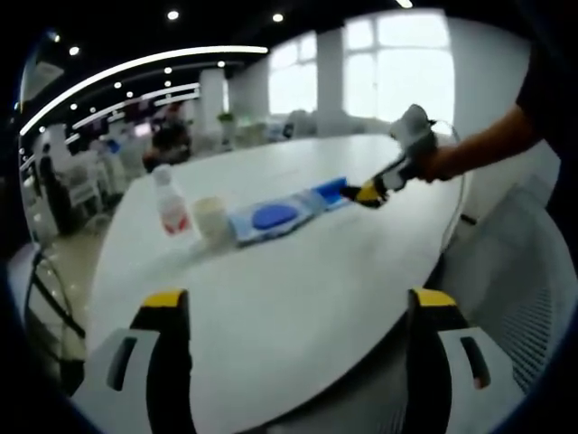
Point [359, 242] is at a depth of three hundred sixty-six millimetres.
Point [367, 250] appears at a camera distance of three hundred forty-six millimetres.
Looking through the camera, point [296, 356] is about one hundred eighty-one millimetres away.
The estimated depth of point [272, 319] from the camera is two hundred twenty-nine millimetres.
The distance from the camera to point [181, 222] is two hundred ninety-one millimetres.
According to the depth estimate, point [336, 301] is two hundred fifty-two millimetres from the camera.
